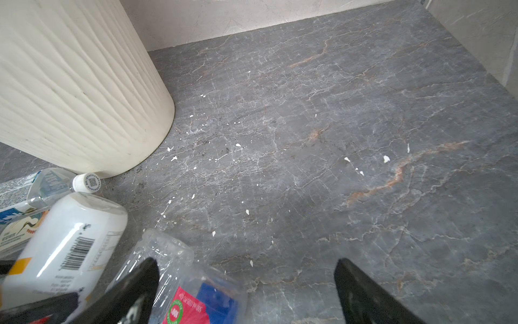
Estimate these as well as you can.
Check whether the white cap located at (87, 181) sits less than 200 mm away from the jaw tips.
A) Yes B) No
B) No
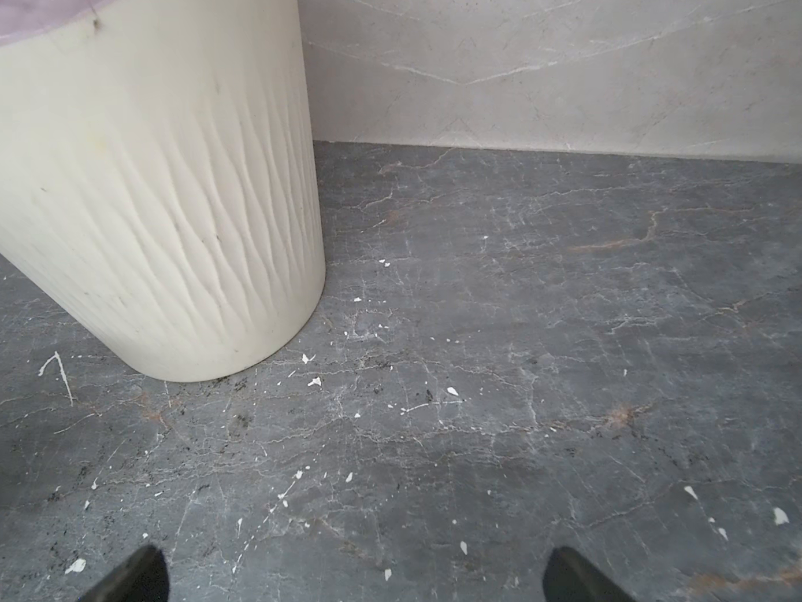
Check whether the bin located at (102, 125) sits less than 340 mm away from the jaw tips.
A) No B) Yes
B) Yes
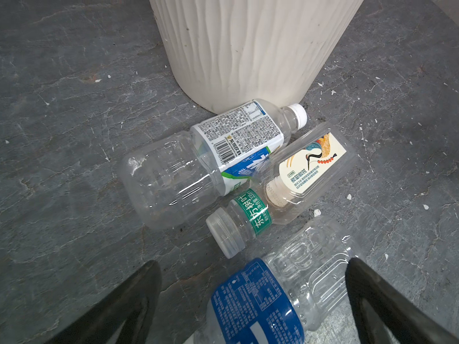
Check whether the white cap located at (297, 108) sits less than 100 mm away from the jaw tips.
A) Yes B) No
B) No
